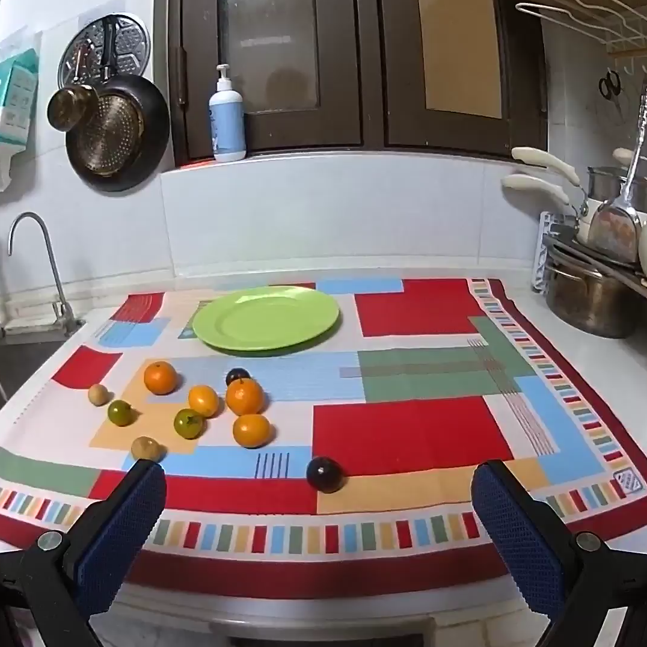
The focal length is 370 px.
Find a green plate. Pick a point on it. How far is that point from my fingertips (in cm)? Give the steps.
Where the fingertips would meet: pixel (322, 453), depth ≈ 12.9 cm
Green plate: pixel (258, 318), depth ≈ 56.4 cm
Forward = object depth - fingertip depth = 56.4 - 12.9 = 43.5 cm
Right of the fingertips ≈ -9.4 cm
Down from the fingertips ≈ -8.6 cm
Total distance = sqrt(forward^2 + right^2 + down^2) = sqrt(43.5^2 + (-9.4)^2 + (-8.6)^2) = 45.3 cm
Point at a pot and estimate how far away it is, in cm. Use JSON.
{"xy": [582, 297], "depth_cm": 48.6}
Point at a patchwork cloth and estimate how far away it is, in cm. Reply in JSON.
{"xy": [432, 378], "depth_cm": 41.8}
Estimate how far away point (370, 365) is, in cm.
44.9
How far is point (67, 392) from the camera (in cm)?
40.9
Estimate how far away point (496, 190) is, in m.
0.580
